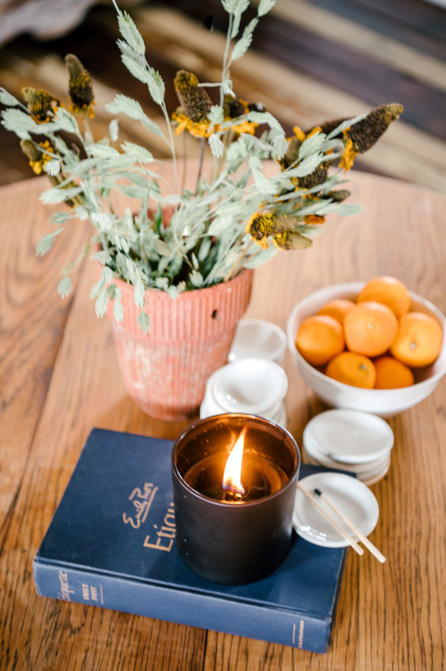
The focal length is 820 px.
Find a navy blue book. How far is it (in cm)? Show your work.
Pixel: (148, 563)
Edge pixels: (60, 507), (330, 622)
Size in pixels = √((330 - 60)² + (622 - 507)²) = 293 px
True size ≈ 23.7 cm
Distance = focal length · true size / size in pixels = 820 · 23.7 / 293 = 66.3 cm
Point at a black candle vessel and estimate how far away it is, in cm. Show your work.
Pixel: (231, 507)
Edge pixels: (231, 584), (237, 415)
Size in pixels = √((237 - 231)² + (584 - 415)²) = 169 px
True size ≈ 13.1 cm
Distance = focal length · true size / size in pixels = 820 · 13.1 / 169 = 63.6 cm
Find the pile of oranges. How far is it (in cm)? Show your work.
Pixel: (371, 337)
Edge pixels: (296, 341), (442, 333)
Size in pixels = √((442 - 296)² + (341 - 333)²) = 146 px
True size ≈ 14.2 cm
Distance = focal length · true size / size in pixels = 820 · 14.2 / 146 = 79.8 cm
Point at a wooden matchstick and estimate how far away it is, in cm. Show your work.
Pixel: (352, 527)
Edge pixels: (316, 489), (384, 561)
Size in pixels = √((384 - 316)² + (561 - 489)²) = 99 px
True size ≈ 8.0 cm
Distance = focal length · true size / size in pixels = 820 · 8.0 / 99 = 66.3 cm
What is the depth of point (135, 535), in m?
0.682
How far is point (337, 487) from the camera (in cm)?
71.4
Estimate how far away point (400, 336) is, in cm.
80.1
